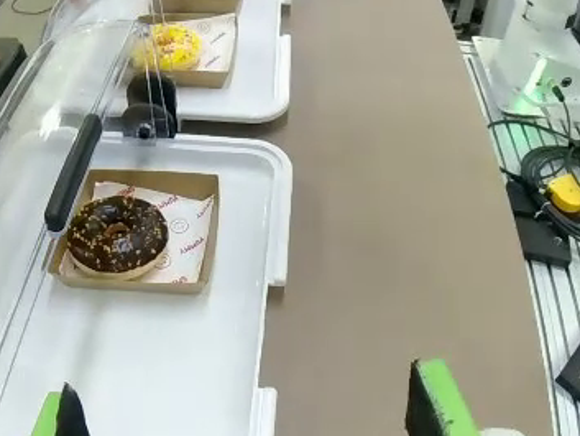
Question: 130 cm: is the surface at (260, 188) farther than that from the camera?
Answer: no

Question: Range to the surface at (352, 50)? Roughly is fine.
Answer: 81 cm, roughly.

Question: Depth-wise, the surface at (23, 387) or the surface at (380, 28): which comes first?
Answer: That's the surface at (23, 387).

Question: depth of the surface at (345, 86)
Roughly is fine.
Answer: Its depth is about 75 cm.

